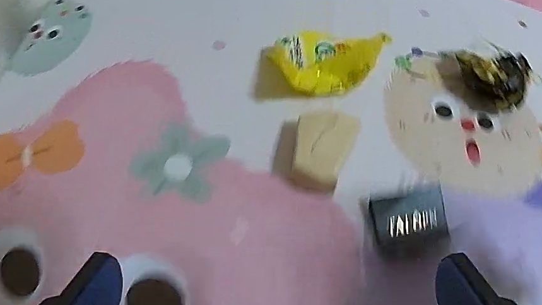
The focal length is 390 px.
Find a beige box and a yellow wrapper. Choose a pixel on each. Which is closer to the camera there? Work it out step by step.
Beige box: pixel (317, 151), depth ≈ 27.3 cm
Yellow wrapper: pixel (320, 63), depth ≈ 32.0 cm
Compare the depths: 27.3 < 32.0
Answer: beige box
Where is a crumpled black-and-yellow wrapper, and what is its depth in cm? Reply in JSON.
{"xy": [494, 76], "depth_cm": 30.1}
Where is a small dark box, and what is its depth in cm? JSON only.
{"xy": [409, 221], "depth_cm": 26.7}
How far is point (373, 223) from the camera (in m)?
0.272
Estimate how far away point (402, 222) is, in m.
0.266
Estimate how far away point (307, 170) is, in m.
0.266
